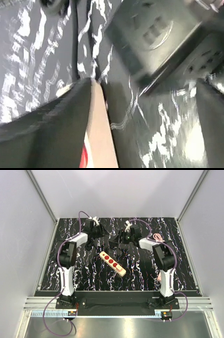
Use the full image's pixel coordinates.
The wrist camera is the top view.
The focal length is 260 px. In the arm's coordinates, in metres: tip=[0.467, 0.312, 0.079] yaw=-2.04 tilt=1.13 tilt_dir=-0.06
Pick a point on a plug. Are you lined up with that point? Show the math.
Plug: pixel (160, 31)
Spot straight below the gripper: (143, 84)
Error right in the image: about 0.015 m
Error up in the image: about 0.029 m
Image right, in the arm's axes = (cos(yaw), sin(yaw)) = (cos(-2.04), sin(-2.04)) = (-0.452, -0.892)
Image up, in the arm's axes = (-sin(yaw), cos(yaw)) = (0.892, -0.452)
Move = error right * image right + error up * image up = 0.015 * (-0.452, -0.892) + 0.029 * (0.892, -0.452) = (0.019, -0.026) m
Goal = tip + move = (0.467, 0.312) + (0.019, -0.026) = (0.486, 0.286) m
Length of the move = sqrt(0.019^2 + (-0.026)^2) = 0.032 m
Lined up (within 0.02 m)? 0.032 >= 0.02, so no
